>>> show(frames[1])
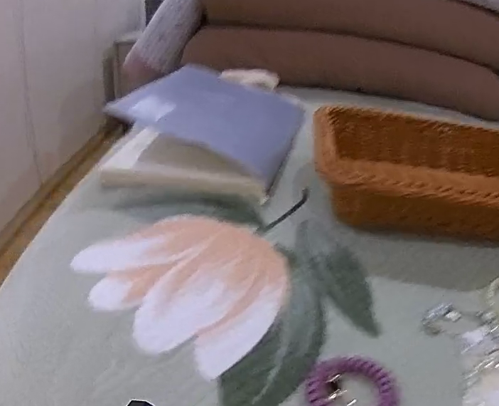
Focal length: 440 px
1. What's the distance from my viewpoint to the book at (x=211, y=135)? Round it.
17 inches, roughly.
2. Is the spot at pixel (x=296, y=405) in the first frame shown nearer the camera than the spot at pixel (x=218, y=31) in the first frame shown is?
Yes.
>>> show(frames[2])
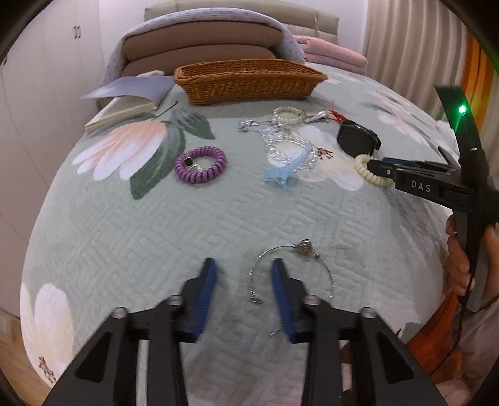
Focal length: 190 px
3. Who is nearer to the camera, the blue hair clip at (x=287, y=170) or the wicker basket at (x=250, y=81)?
The closer one is the blue hair clip.
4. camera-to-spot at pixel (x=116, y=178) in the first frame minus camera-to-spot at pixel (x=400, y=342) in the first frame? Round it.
Estimated 7 inches.
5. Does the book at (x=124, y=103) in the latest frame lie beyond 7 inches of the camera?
Yes.
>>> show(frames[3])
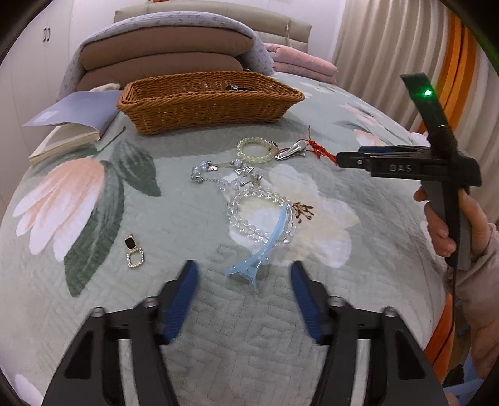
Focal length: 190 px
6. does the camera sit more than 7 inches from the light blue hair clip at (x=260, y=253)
No.
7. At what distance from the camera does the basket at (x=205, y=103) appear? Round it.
Around 9 inches.
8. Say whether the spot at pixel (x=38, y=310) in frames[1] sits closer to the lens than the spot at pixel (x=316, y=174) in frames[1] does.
Yes.
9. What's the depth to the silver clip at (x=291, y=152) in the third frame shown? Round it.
Estimated at 9 inches.
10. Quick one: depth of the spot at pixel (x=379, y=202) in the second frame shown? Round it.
7 inches.
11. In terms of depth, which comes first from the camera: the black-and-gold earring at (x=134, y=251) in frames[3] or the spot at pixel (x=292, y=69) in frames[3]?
The nearer one is the black-and-gold earring at (x=134, y=251) in frames[3].
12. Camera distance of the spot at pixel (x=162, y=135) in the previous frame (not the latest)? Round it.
9 inches from the camera.
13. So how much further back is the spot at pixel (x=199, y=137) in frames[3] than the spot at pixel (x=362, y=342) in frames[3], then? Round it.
Around 6 inches deeper.
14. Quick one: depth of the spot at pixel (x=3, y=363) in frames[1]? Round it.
10 inches.
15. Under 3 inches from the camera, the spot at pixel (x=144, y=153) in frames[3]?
No.
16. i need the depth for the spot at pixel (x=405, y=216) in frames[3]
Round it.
The spot at pixel (x=405, y=216) in frames[3] sits about 8 inches away.
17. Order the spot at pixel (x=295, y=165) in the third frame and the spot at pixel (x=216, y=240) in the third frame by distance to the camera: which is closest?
The spot at pixel (x=216, y=240) in the third frame.
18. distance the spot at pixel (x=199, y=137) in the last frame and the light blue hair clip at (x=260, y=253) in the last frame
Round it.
About 7 inches, straight-line.
